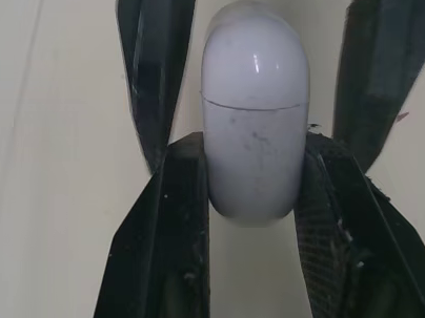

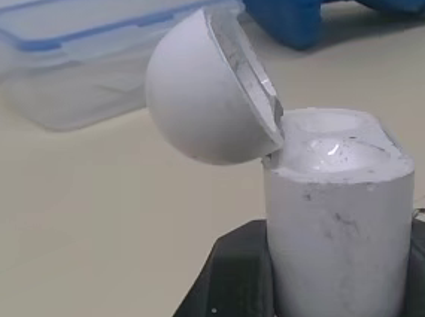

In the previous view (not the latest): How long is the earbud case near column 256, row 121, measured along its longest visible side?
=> about 4.6 centimeters
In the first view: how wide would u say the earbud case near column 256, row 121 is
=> about 2.0 centimeters
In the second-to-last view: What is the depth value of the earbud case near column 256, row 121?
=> about 7.4 centimeters
